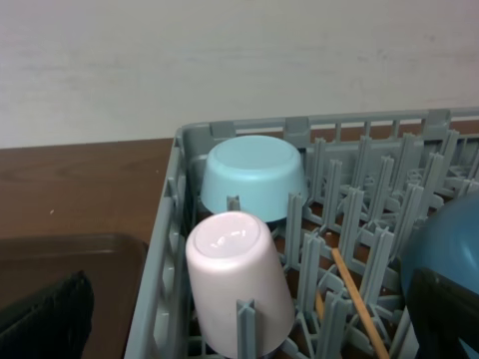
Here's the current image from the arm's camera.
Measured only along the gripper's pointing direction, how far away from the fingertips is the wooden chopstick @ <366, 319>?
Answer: 4.3 inches
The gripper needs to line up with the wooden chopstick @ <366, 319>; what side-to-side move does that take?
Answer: right by 3.7 inches
